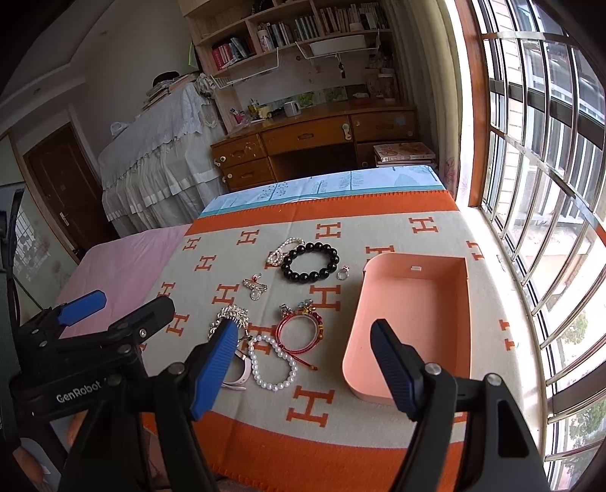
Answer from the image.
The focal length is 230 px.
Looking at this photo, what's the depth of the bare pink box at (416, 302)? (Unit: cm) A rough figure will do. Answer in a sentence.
Looking through the camera, the bare pink box at (416, 302) is about 27 centimeters away.
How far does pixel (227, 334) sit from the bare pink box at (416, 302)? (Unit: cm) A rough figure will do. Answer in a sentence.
In the real scene, the bare pink box at (416, 302) and pixel (227, 334) are separated by 25 centimeters, point to point.
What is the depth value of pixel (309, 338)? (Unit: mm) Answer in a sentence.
The distance from the camera to pixel (309, 338) is 284 millimeters.
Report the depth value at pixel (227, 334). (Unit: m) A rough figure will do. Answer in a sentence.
The camera is separated from pixel (227, 334) by 0.10 meters.
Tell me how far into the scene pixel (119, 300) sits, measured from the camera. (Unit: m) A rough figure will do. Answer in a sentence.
In this image, the depth of pixel (119, 300) is roughly 0.69 meters.
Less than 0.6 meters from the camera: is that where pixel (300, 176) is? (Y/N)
N.
